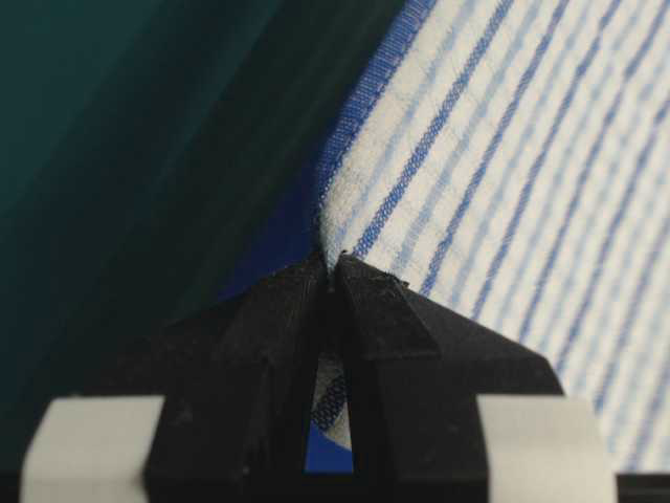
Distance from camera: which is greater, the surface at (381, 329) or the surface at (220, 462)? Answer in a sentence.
I'd go with the surface at (381, 329).
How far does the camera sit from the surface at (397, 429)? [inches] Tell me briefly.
Depth: 3.2 in.
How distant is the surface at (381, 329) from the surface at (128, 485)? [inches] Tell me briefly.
Somewhere around 1.9 in.
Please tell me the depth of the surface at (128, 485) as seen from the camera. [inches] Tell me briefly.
Around 2.8 in.
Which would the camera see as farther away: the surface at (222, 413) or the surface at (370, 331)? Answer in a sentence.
It would be the surface at (370, 331).
